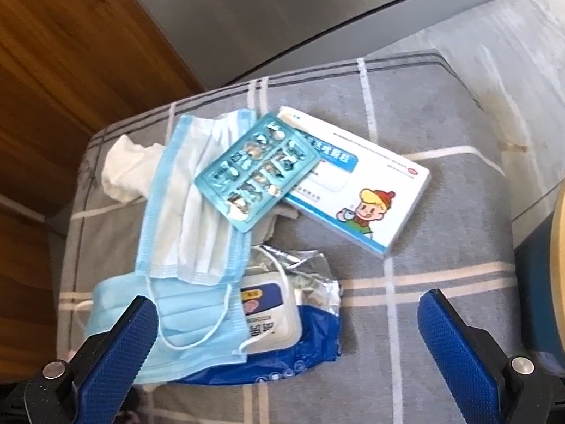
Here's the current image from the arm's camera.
The smooth card box or the crinkled white tissue, which one's closer?
1. the crinkled white tissue
2. the smooth card box
2.
What is the true length of the shiny foil blister pack, not its size in pixels?
1. 311 millimetres
2. 144 millimetres
3. 98 millimetres
4. 211 millimetres
3.
So how far is the smooth card box at (366, 193) from the shiny foil blister pack at (255, 172)?
1. 159 millimetres
2. 95 millimetres
3. 268 millimetres
2.
